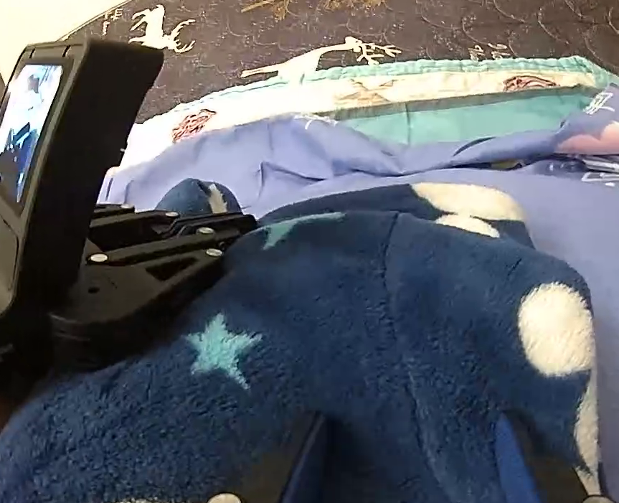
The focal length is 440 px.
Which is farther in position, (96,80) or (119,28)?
(119,28)

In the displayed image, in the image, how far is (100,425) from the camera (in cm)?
10.5

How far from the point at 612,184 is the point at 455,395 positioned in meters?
0.22

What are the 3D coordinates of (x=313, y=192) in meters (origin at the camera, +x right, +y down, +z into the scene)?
(0.004, -0.066, 0.494)

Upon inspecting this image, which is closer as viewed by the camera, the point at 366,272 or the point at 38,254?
the point at 38,254

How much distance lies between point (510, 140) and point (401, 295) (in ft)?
0.79

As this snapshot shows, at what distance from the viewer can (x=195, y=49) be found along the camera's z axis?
0.99 meters

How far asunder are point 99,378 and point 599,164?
0.32 meters

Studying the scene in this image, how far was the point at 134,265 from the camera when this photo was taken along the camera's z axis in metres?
0.15

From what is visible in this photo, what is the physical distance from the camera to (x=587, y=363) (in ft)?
0.33

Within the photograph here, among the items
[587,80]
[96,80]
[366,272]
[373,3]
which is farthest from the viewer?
[373,3]

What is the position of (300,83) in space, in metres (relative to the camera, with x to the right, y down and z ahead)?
(-0.027, -0.288, 0.721)

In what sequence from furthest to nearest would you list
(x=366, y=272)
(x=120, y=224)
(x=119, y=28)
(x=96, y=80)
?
(x=119, y=28) → (x=120, y=224) → (x=366, y=272) → (x=96, y=80)

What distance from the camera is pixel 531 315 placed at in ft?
0.37

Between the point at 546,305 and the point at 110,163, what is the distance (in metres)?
0.14

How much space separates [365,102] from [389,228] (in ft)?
1.77

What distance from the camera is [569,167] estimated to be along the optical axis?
271 mm

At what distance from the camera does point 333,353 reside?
123 mm

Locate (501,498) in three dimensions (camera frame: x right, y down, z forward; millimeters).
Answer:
(43, 58, 84)

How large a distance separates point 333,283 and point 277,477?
7.1 cm

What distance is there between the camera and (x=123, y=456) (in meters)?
0.10

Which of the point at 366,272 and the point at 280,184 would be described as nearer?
the point at 366,272

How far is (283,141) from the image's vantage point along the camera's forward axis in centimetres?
60.2
